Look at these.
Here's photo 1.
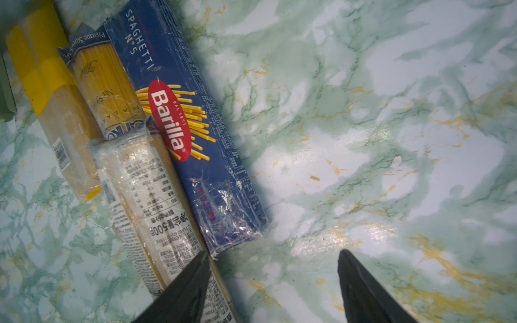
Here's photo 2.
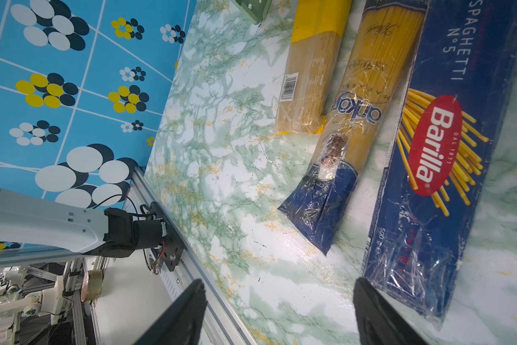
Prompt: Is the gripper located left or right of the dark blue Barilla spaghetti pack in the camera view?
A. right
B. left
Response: B. left

